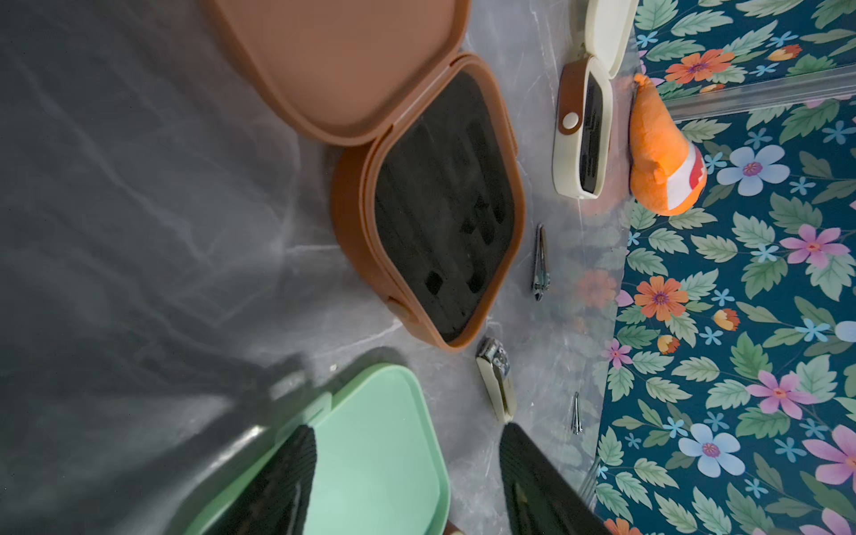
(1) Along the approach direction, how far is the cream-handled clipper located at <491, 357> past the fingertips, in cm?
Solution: Around 9.2 cm to go.
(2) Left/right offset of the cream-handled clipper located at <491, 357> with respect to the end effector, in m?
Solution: 0.052 m to the right, roughly.
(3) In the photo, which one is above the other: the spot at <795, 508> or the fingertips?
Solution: In the photo, the fingertips are above the spot at <795, 508>.
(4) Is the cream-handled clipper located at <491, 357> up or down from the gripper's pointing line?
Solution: It's down in the gripper's frame.
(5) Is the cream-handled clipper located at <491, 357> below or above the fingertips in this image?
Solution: The cream-handled clipper located at <491, 357> appears above the fingertips in the image.
